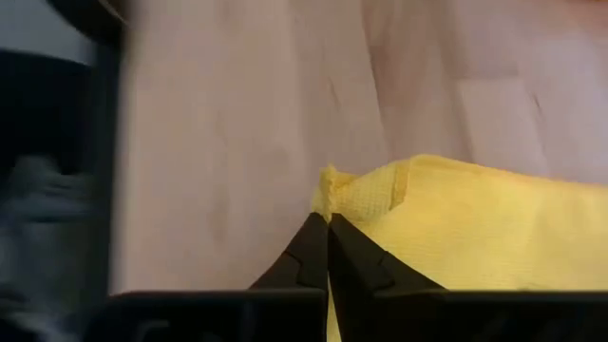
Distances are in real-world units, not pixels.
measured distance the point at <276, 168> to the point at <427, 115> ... 9.7 cm.
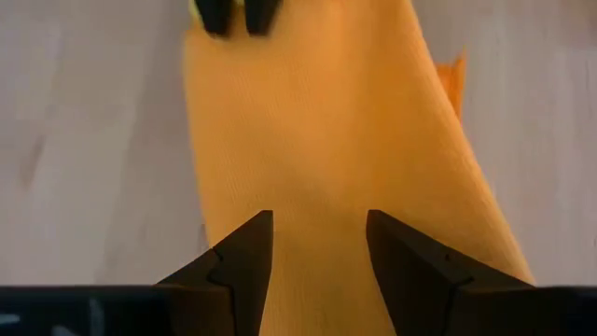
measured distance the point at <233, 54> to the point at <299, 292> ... 11.6 cm.
